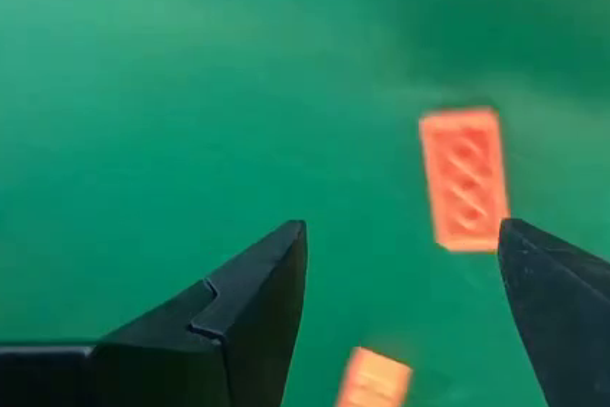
How far in the gripper's pointing direction does the red block lie beyond the fingertips? Answer in mm. Roughly is fine. Leave out the unit.
Answer:
123
Quick one: is the red block leftward of the tool tip? True or false?
Answer:
false
